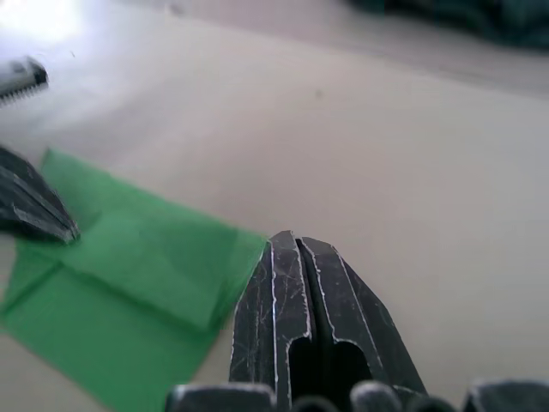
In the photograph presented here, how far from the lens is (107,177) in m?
0.17

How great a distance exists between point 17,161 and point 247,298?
123mm

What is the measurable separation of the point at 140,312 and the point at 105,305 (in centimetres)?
1.4

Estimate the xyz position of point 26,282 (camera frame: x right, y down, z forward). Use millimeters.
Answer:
(-96, 31, 128)

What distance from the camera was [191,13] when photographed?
0.34 m

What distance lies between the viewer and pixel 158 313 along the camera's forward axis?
0.11 metres

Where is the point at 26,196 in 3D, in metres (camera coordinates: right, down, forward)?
(-0.096, -0.002, 0.128)

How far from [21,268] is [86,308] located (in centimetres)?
4.0

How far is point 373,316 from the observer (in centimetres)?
6.4

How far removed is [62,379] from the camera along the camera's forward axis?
102 mm

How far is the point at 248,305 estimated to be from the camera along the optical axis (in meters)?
0.07

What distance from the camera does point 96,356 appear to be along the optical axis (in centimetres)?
10.4

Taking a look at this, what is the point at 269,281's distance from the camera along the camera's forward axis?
2.77 inches

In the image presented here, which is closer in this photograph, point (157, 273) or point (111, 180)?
point (157, 273)

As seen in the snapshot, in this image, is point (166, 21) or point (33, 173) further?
point (166, 21)

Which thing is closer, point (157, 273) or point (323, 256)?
point (323, 256)

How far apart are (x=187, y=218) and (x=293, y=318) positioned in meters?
0.09

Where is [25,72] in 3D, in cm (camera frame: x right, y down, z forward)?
(-13.0, -6.8, 17.3)

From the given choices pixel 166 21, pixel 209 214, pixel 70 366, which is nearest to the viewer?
pixel 70 366

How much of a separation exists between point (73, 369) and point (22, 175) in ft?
0.26

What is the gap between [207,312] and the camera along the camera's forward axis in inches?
4.24

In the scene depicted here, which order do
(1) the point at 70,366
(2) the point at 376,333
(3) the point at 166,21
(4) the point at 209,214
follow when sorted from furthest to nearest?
1. (3) the point at 166,21
2. (4) the point at 209,214
3. (1) the point at 70,366
4. (2) the point at 376,333

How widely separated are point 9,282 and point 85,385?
0.194ft
